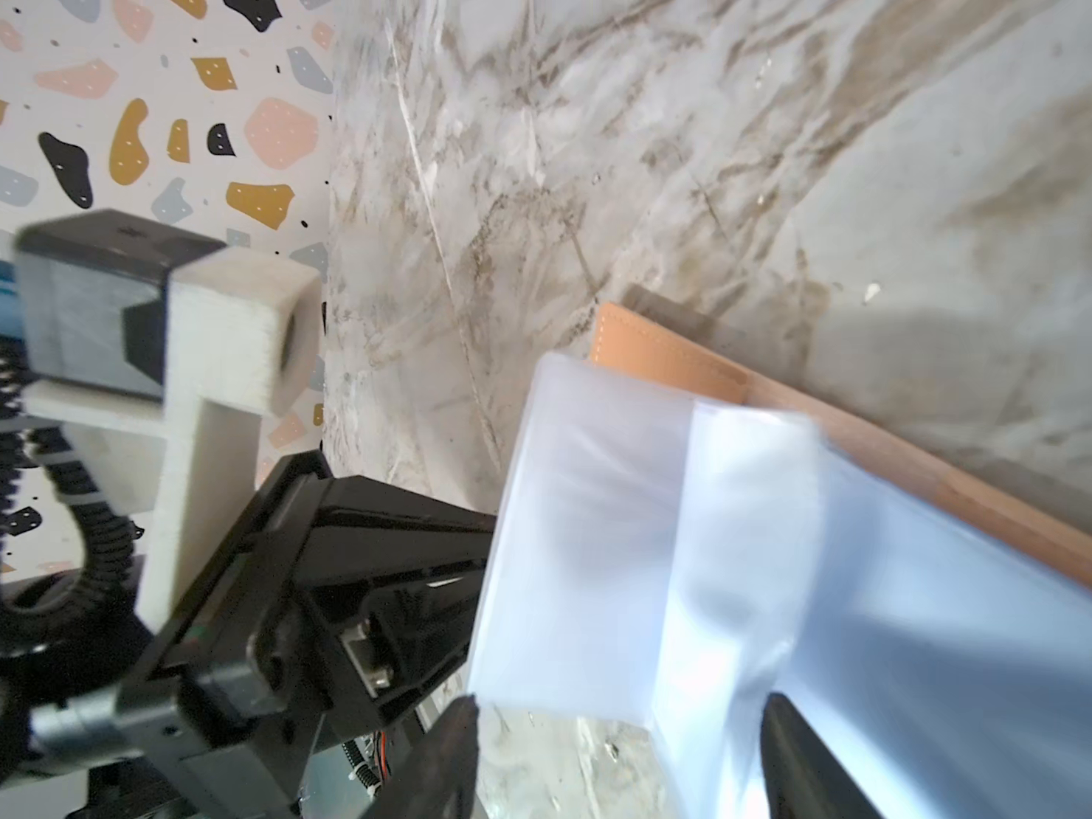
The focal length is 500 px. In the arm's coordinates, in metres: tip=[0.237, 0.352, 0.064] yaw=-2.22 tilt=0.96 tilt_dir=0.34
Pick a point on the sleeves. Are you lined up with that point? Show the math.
Sleeves: pixel (688, 551)
Where the gripper would land if it went straight down: (669, 701)
Gap right in the image ≈ 0.003 m
Gap up in the image ≈ 0.029 m
Image right, in the arm's axes = (cos(yaw), sin(yaw)) = (cos(-2.22), sin(-2.22)) = (-0.605, -0.797)
Image up, in the arm's axes = (-sin(yaw), cos(yaw)) = (0.797, -0.605)
Move = gap right × image right + gap up × image up = 0.003 × (-0.605, -0.797) + 0.029 × (0.797, -0.605) = (0.021, -0.020) m
Goal = tip + move = (0.237, 0.352) + (0.021, -0.020) = (0.258, 0.332) m
Distance to move = √(0.021² + (-0.020)²) = 0.029 m
Lined up (within 0.02 m)? 0.029 ≥ 0.02, so no
